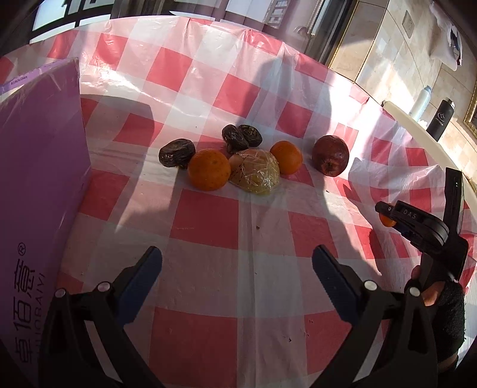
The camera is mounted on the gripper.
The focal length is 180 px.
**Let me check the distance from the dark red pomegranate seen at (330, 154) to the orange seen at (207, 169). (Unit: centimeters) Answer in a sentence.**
The dark red pomegranate seen at (330, 154) and the orange seen at (207, 169) are 19.1cm apart.

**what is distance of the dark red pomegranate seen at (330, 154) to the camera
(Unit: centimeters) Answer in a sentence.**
From the viewpoint of this photo, the dark red pomegranate seen at (330, 154) is 24.7cm away.

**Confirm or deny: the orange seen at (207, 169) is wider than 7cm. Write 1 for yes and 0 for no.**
0

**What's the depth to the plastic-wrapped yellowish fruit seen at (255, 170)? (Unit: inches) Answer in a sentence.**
From the viewpoint of this photo, the plastic-wrapped yellowish fruit seen at (255, 170) is 7.3in away.

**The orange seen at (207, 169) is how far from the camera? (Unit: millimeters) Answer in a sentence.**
The orange seen at (207, 169) sits 161mm from the camera.

